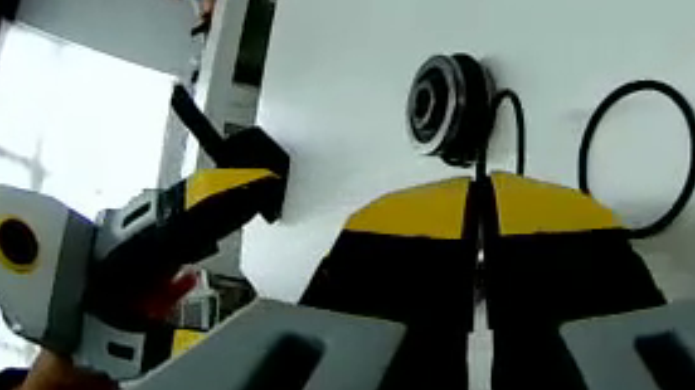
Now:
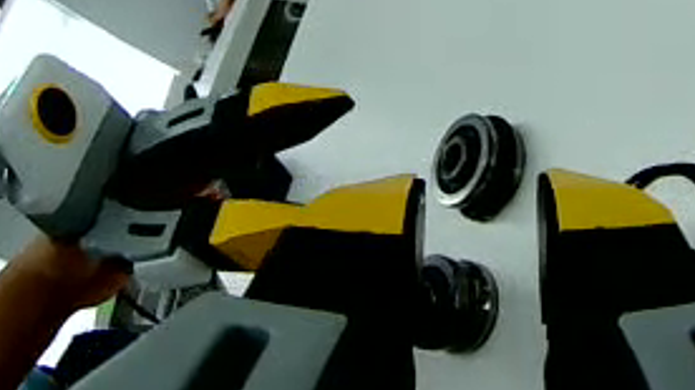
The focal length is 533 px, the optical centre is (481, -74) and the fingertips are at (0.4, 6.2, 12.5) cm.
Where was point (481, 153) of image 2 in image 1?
[449, 95]
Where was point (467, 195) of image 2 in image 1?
[441, 140]
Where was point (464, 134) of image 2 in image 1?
[431, 77]
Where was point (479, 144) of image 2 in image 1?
[446, 86]
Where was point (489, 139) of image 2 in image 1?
[456, 79]
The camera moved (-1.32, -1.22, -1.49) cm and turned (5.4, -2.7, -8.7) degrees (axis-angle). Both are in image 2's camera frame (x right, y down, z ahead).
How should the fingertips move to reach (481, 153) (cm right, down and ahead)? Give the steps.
Match in image 1: (449, 95)
Lens distortion: too large to triangulate
Depth by eye ≈ 19.4 cm
Right of the camera ≈ 0.0 cm
Down from the camera ≈ 8.8 cm
From the fingertips = (right, down, depth) - fingertips = (0.0, 8.8, 19.4) - (0.4, 6.2, 12.5) = (-0.4, 2.6, 6.9) cm
Between the fingers? no
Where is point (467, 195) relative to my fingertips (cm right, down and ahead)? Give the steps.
Match in image 1: (441, 140)
Lens distortion: too large to triangulate
Depth by eye ≈ 18.6 cm
Right of the camera ≈ -0.6 cm
Down from the camera ≈ 10.3 cm
From the fingertips = (right, down, depth) - fingertips = (-0.6, 10.3, 18.6) - (0.4, 6.2, 12.5) = (-1.0, 4.1, 6.1) cm
Between the fingers? no
